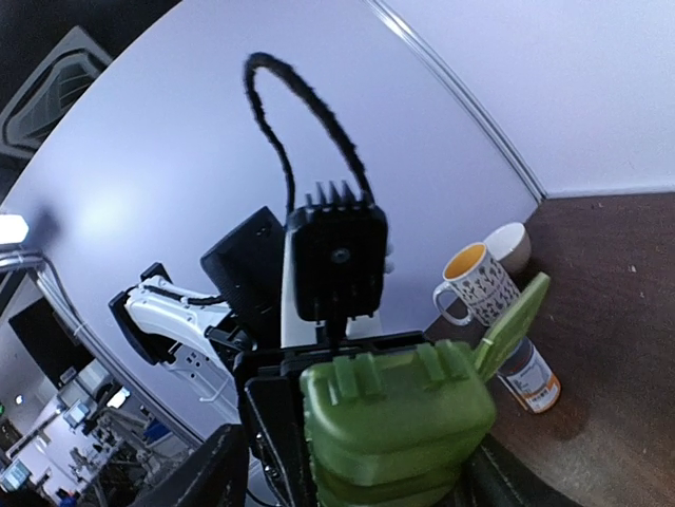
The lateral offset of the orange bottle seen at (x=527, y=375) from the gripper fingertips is 194 mm to the right.
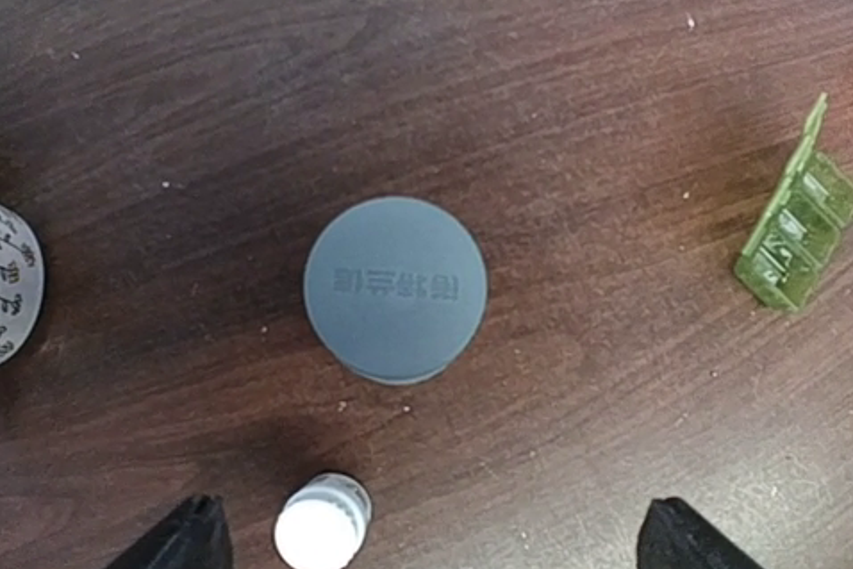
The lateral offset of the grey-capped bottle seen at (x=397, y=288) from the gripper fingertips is 11 mm to the left.
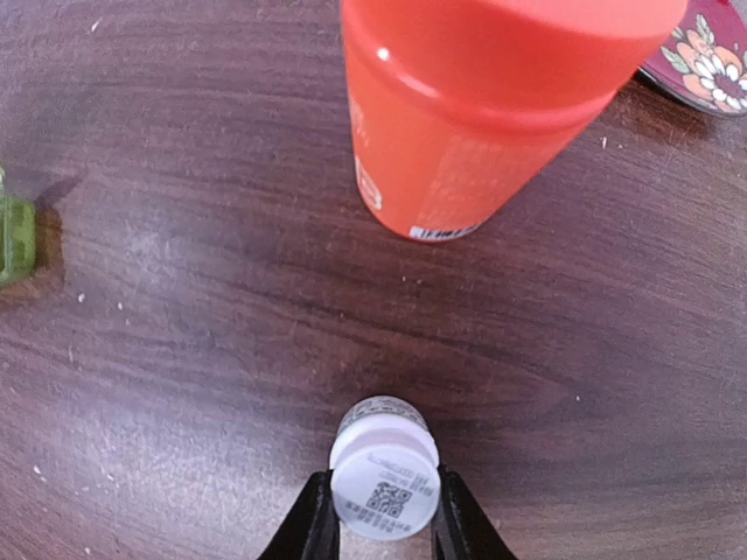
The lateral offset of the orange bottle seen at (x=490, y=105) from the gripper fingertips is 13 mm to the right.
